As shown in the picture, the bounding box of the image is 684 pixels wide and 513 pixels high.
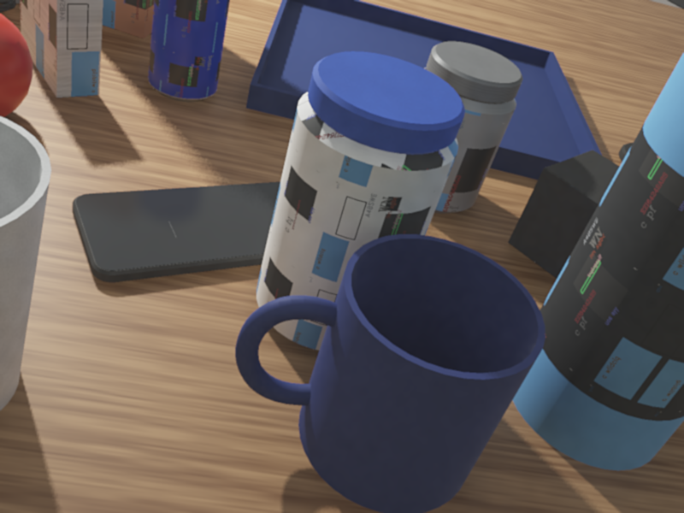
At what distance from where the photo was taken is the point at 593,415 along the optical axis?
34.6 centimetres

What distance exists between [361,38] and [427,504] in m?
0.54

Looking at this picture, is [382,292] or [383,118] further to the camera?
[382,292]

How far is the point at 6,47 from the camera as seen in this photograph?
432mm

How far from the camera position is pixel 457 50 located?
0.48 meters

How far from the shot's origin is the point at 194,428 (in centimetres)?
32.3

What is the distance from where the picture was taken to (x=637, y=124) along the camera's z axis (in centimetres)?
74.3

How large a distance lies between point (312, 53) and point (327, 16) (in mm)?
107

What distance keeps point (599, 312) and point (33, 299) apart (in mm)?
272

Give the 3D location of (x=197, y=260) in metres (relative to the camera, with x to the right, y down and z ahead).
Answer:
(-0.080, 0.002, 0.400)

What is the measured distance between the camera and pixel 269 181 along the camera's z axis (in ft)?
1.62

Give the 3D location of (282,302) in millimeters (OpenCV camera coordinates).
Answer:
(-24, 18, 288)

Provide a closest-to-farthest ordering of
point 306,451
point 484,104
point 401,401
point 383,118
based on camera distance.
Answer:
point 401,401 → point 383,118 → point 306,451 → point 484,104

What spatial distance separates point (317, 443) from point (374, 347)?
2.78 inches

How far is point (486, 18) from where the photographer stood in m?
0.90

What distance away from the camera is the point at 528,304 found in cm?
30.6

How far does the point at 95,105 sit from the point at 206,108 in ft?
0.27

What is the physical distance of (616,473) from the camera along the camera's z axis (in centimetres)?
36.3

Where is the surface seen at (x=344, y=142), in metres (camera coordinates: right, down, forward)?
(0.001, -0.048, 0.306)

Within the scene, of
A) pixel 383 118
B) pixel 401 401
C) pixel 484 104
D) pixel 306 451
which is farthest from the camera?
pixel 484 104

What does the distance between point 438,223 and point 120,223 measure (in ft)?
0.71
